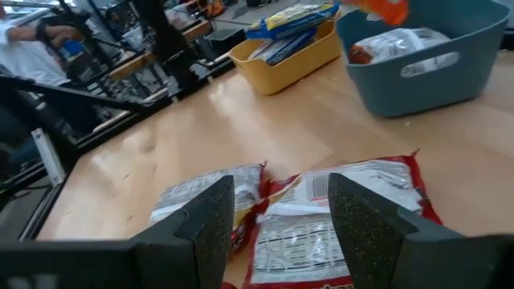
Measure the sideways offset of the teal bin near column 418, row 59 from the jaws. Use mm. right 140 mm
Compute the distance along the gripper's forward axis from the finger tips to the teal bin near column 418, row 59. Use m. approximately 0.158 m
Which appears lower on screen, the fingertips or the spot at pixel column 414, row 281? the spot at pixel column 414, row 281
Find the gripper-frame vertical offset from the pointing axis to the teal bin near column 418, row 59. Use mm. up 44 mm
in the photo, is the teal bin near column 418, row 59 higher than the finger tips yes
